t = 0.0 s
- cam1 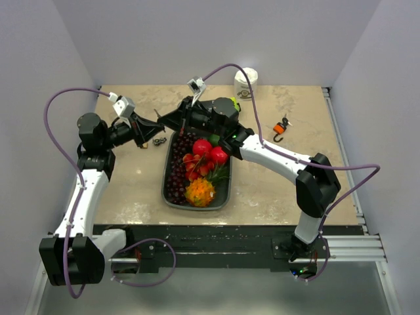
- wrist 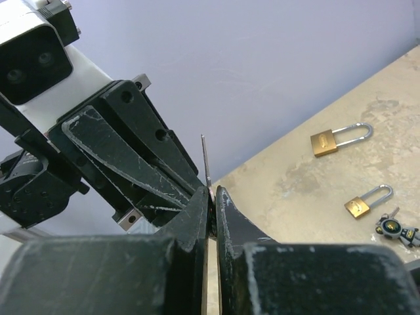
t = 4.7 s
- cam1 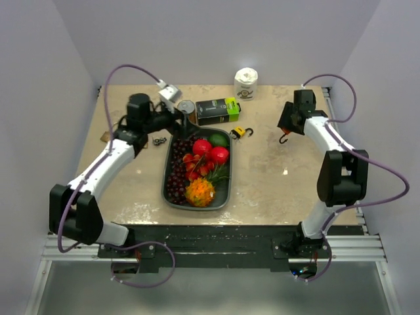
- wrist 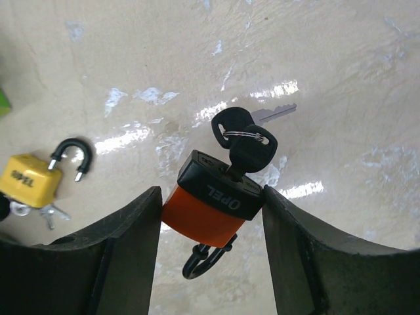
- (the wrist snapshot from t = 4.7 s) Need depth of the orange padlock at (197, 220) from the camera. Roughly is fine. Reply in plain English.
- 5 inches from the camera.
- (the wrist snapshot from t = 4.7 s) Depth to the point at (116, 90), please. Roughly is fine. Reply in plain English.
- 9 inches from the camera.
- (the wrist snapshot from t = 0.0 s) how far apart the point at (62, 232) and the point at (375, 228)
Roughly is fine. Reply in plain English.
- roughly 29 inches
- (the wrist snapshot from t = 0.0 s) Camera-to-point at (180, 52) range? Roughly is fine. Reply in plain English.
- Approximately 20 inches.
